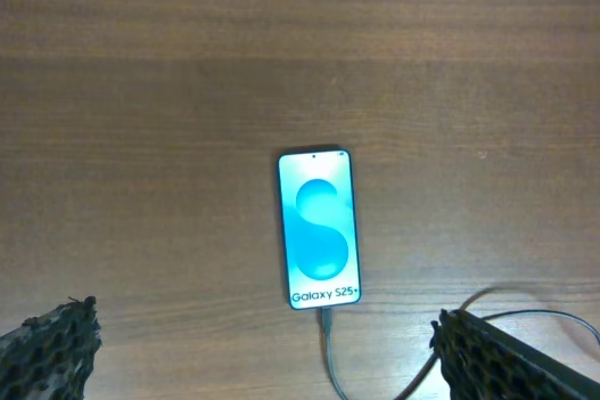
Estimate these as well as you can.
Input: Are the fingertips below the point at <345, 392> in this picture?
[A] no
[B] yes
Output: [A]
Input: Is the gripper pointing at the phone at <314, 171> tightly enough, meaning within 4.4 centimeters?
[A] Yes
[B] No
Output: [B]
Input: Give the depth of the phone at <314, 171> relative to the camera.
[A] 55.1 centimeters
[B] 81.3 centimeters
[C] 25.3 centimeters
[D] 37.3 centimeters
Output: [D]
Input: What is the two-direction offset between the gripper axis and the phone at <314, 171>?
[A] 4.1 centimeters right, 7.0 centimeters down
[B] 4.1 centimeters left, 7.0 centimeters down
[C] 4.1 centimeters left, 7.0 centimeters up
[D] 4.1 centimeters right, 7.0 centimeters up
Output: [A]
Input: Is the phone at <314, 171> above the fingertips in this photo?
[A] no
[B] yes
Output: [B]
